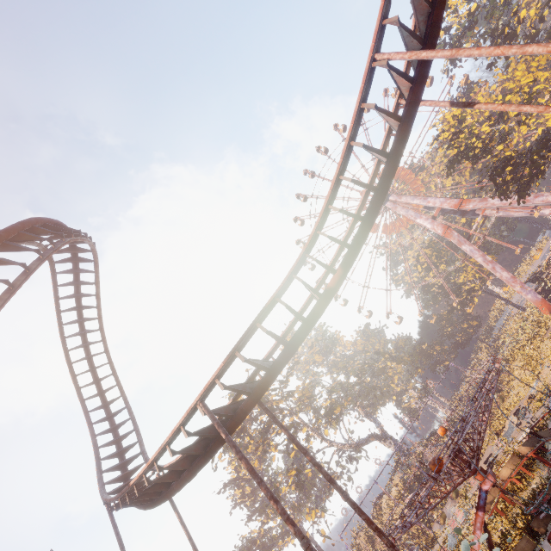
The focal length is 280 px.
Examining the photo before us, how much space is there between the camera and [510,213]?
4250cm

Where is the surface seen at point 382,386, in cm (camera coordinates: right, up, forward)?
(2455, -2534, 6309)

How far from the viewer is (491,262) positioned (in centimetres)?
3828

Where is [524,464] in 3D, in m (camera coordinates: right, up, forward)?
(13.95, -10.58, 15.42)

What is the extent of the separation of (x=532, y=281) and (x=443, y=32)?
35.5 m

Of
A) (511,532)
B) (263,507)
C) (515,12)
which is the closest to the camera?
(511,532)

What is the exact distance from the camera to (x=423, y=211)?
7531 cm

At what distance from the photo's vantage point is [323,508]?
124 ft

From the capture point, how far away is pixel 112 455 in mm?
15438

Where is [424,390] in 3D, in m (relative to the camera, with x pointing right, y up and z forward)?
(36.12, -27.80, 66.62)

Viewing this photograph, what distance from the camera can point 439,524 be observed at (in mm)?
25969

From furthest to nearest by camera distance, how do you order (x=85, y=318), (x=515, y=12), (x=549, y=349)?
(x=515, y=12)
(x=549, y=349)
(x=85, y=318)

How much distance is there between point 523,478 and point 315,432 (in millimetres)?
33086

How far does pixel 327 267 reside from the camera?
8.19 metres

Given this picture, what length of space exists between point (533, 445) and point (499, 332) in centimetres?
5908

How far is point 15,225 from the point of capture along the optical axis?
10359mm

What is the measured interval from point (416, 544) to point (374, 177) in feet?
125

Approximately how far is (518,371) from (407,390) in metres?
39.9

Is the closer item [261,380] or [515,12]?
[261,380]

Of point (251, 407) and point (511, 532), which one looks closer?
point (251, 407)

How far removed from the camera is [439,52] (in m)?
5.76

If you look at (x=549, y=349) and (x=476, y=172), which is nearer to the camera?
(x=549, y=349)

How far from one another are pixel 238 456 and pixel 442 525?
32.9 m
